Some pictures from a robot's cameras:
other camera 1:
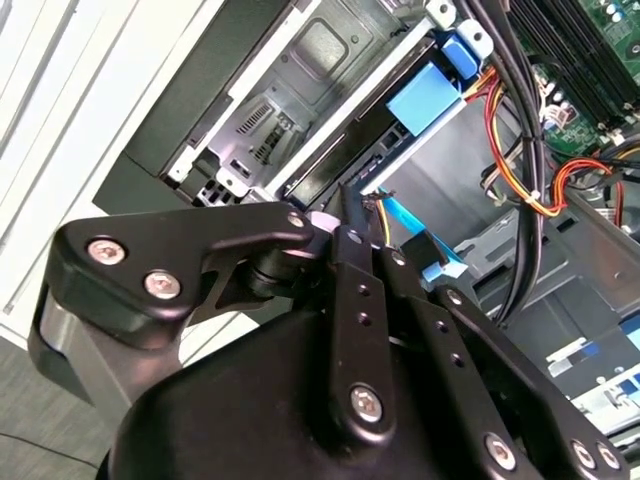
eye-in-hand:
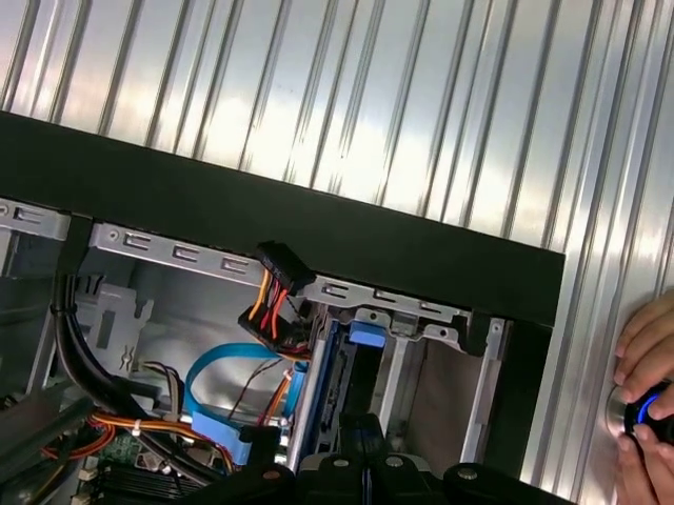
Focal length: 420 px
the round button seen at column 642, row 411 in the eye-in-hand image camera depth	14 inches
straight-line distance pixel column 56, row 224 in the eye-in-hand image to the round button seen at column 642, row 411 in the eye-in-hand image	18 inches
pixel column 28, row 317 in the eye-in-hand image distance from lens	11 inches
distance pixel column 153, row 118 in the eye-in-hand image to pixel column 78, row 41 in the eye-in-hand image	3 inches
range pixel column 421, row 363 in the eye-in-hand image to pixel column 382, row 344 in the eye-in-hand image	7 inches
